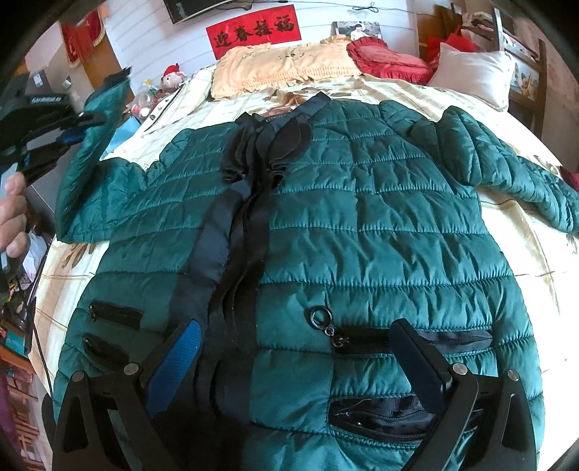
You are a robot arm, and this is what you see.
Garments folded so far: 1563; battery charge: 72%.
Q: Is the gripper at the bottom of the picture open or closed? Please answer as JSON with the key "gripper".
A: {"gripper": "open"}
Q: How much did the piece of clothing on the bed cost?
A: Can't tell from the photo.
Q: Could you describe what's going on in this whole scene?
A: A dark teal quilted jacket with black trim is spread out on a bed with a pale patterned cover. One of its sleeves is being lifted at the left by a black device, with a hand visible beside it. Pillows, a red decoration with black characters and some small items are in the background.
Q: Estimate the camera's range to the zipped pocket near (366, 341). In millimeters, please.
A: About 116 mm.
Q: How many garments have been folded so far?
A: So far, 1563 garments have been folded.
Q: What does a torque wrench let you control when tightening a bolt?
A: The tightening torque applied.
